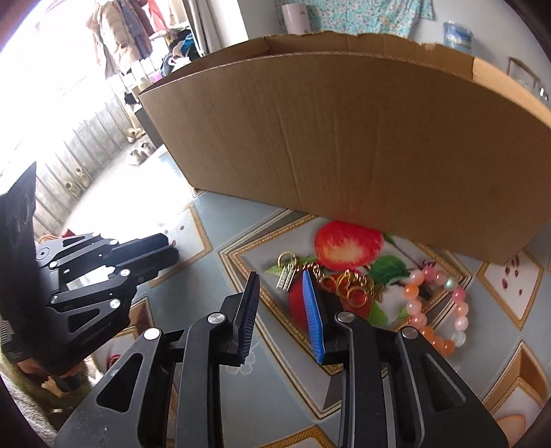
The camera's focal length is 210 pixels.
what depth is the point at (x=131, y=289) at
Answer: 0.109 m.
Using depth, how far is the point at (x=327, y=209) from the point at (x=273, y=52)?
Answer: 0.252 m.
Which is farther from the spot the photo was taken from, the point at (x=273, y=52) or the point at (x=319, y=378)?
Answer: The point at (x=273, y=52).
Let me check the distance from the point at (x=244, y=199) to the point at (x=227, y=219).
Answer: 0.023 m.
